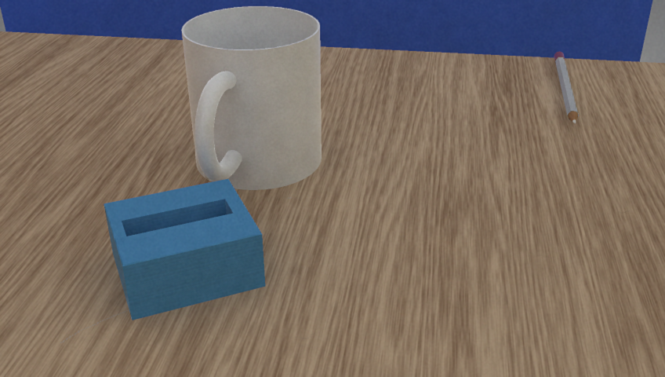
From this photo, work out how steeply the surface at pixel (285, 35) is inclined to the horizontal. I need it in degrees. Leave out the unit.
90

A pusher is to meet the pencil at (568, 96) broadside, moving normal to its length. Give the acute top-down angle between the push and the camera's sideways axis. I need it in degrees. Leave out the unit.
10

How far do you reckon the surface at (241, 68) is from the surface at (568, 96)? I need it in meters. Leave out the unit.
0.261

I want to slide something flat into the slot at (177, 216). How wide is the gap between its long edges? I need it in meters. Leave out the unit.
0.015

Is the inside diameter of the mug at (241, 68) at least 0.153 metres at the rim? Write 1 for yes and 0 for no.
0

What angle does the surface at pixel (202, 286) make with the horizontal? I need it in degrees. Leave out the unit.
90

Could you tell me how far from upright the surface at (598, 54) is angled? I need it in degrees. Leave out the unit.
0

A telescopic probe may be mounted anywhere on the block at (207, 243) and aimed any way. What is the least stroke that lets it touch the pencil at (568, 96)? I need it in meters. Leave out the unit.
0.253

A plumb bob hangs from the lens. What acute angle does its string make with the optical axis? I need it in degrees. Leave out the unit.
60

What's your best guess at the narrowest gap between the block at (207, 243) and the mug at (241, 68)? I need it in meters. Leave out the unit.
0.008

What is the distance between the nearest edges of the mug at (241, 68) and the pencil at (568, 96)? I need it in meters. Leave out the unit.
0.178

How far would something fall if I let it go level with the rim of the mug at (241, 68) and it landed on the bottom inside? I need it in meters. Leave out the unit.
0.084

